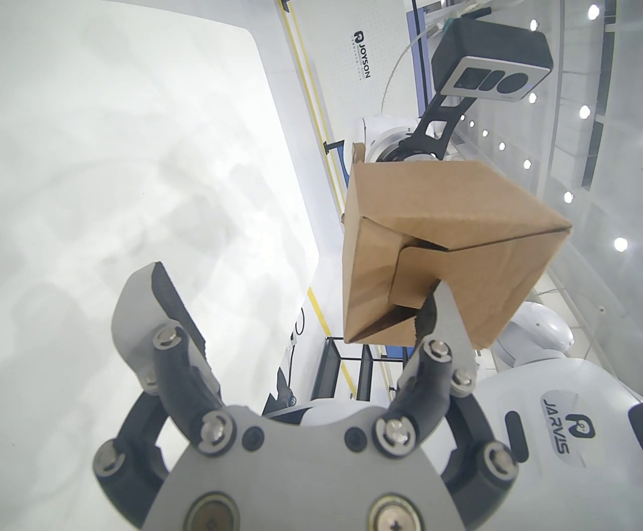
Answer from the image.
Pixel <105, 335> is how far from the carton at <452, 236> (cm)? Answer: 28.2 centimeters
does pixel <378, 178> exceed 29 centimeters in distance from the camera Answer: No
Where along the depth axis is the carton at <452, 236>, counting from the camera (cm)? Answer: 9.5 centimeters
At what distance from the camera does pixel <503, 202> appear (cm)? Answer: 9.8 centimeters
How far is pixel <267, 11> from me, looking through this camera (cm)? Answer: 183.9 centimeters
what depth is pixel <105, 335> at
[cm] Answer: 21.4 centimeters
Seen from the camera, which is farther off, pixel <92, 166> or pixel <248, 107>? Answer: Pixel <248, 107>
